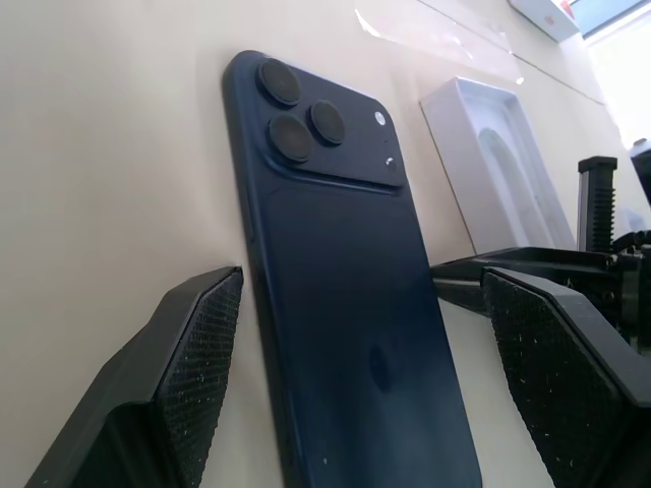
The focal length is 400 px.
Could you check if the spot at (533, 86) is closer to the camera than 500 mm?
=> yes
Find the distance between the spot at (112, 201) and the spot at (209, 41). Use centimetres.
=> around 6.4 cm
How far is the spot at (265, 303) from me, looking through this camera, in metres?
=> around 0.103 m
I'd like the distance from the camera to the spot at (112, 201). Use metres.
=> around 0.091 m
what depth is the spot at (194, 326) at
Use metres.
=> around 0.072 m
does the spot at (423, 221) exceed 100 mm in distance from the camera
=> yes
